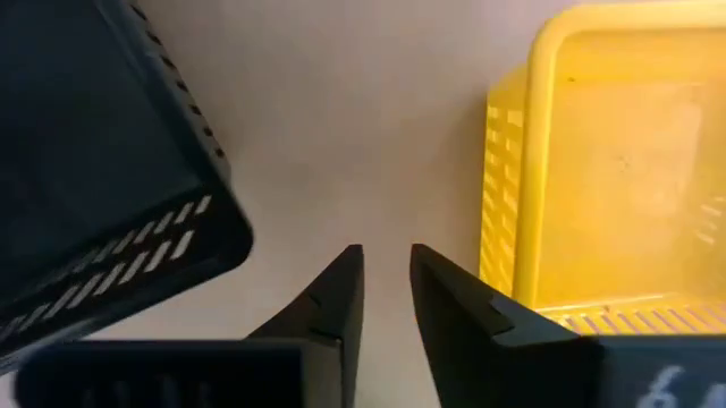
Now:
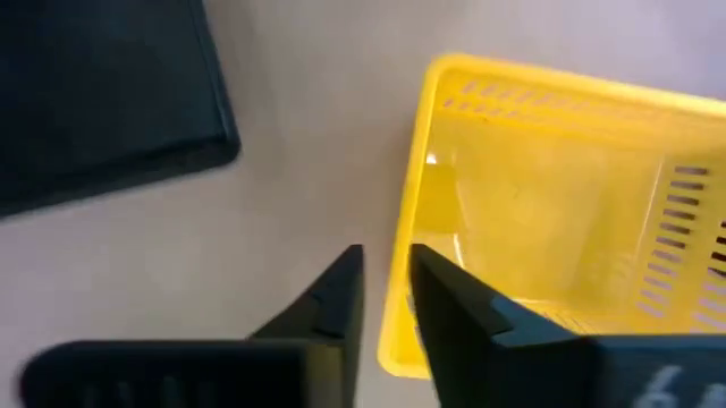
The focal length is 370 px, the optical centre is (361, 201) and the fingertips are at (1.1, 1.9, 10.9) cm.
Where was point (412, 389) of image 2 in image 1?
out of view
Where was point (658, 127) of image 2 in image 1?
out of view
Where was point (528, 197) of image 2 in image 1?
[641, 167]
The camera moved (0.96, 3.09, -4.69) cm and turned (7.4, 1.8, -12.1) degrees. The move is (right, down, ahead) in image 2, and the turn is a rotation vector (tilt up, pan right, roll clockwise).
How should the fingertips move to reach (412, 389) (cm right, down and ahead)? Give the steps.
Match in image 1: out of view, so can't triangulate
Estimated depth ~ 19.7 cm
Right of the camera = (x - centre x) * depth / focal length = (412 - 361) * 19.7 / 370 = 2.7 cm
Down from the camera = (y - centre y) * depth / focal length = (389 - 201) * 19.7 / 370 = 10.0 cm
Offset = (right, down, depth) - fingertips = (2.7, 10.0, 19.7) - (1.1, 1.9, 10.9) = (1.6, 8.1, 8.8) cm
Between the fingers? no
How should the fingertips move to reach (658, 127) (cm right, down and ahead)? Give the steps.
Match in image 1: out of view, so can't triangulate
Estimated depth ~ 14.4 cm
Right of the camera ~ 11.8 cm
Down from the camera ~ -2.9 cm
Offset = (right, down, depth) - fingertips = (11.8, -2.9, 14.4) - (1.1, 1.9, 10.9) = (10.7, -4.8, 3.5) cm
Between the fingers? no
